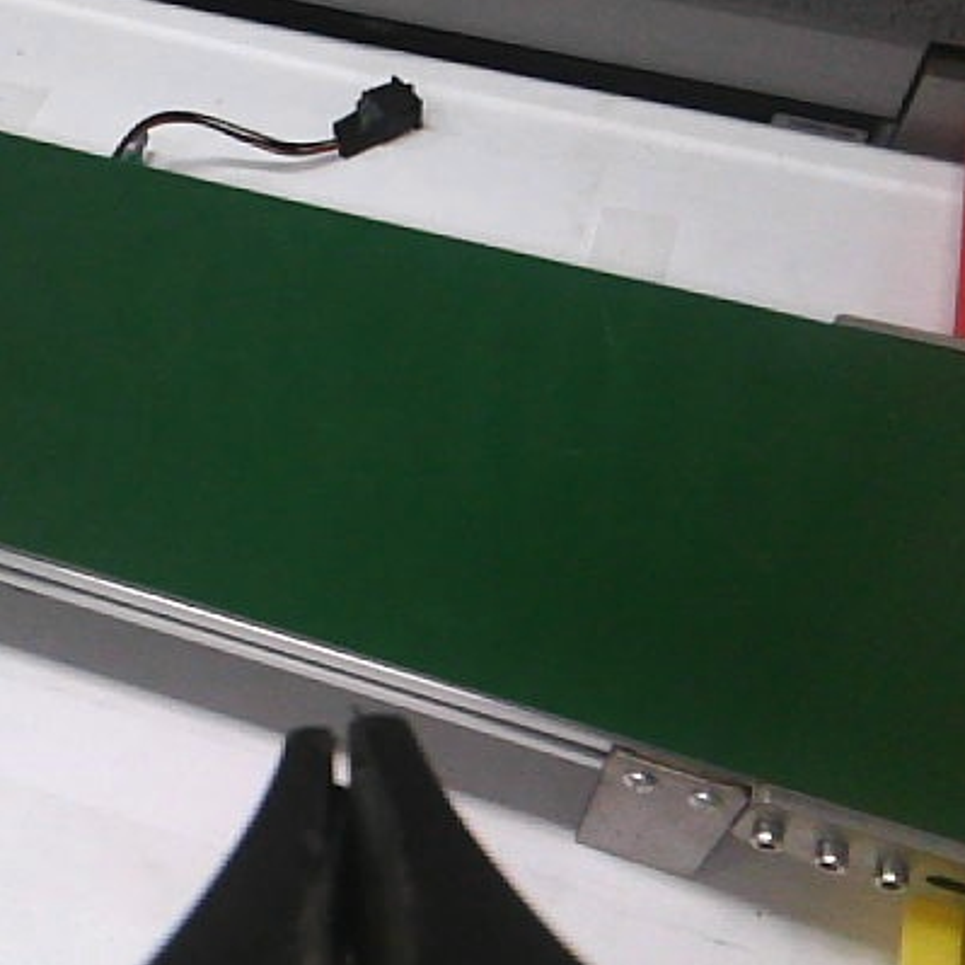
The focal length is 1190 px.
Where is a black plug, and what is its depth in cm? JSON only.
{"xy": [385, 114], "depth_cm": 50.2}
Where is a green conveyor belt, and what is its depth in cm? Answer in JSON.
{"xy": [784, 550], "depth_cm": 31.7}
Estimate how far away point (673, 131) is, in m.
0.505
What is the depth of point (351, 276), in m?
0.373
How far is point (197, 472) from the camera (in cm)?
33.5
